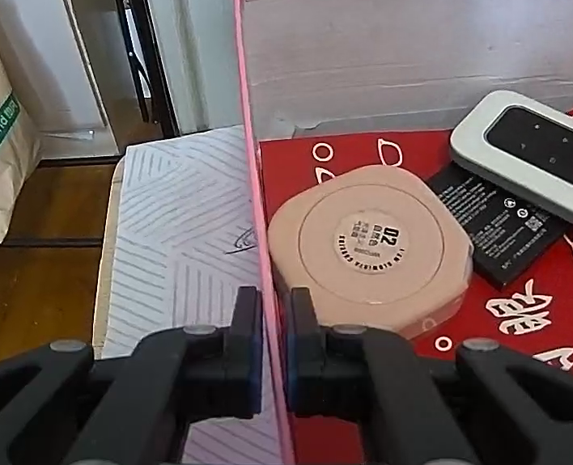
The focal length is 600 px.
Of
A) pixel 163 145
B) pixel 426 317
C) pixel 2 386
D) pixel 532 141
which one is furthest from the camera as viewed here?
pixel 163 145

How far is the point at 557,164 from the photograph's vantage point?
25.6 centimetres

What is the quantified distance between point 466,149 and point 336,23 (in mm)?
83

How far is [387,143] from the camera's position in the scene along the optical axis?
291 millimetres

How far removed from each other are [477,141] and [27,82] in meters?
1.100

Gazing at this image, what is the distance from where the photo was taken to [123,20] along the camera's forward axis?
41.93 inches

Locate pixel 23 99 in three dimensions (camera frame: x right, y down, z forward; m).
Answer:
(-0.553, -0.270, 1.163)

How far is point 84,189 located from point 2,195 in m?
0.287

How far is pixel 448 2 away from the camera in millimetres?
259

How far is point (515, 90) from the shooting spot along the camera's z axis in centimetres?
29.7

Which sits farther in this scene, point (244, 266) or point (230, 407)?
point (244, 266)

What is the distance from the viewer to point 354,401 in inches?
4.03

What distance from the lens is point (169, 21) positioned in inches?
38.17

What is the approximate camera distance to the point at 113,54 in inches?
47.52

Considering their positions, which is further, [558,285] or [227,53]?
[227,53]

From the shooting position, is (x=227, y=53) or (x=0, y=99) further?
(x=227, y=53)

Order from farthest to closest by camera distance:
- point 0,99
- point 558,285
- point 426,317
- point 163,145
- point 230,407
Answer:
point 0,99
point 163,145
point 558,285
point 426,317
point 230,407

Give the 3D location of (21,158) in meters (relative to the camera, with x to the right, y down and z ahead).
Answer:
(-0.470, -0.125, 0.996)

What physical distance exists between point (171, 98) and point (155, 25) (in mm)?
161

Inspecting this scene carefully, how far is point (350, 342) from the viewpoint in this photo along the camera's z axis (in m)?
0.108

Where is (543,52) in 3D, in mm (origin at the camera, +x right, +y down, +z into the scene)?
(134, -90, 283)

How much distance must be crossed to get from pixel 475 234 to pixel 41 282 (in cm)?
100.5

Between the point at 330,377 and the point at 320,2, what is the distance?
0.195 m
